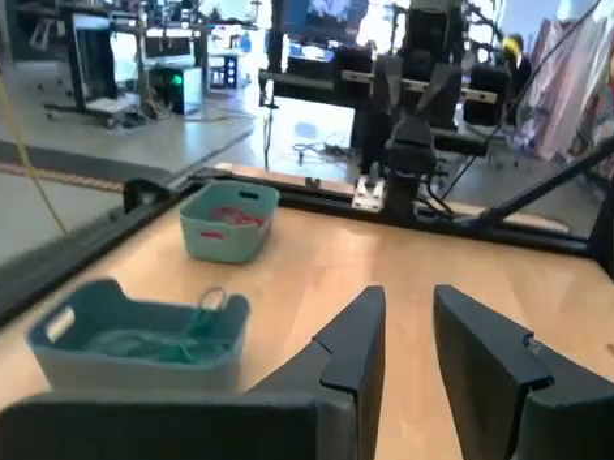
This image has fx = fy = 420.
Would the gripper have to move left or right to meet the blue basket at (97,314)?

Left

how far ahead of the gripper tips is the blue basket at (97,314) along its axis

236 mm

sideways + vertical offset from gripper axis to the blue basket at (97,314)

Left by 259 mm, down by 138 mm

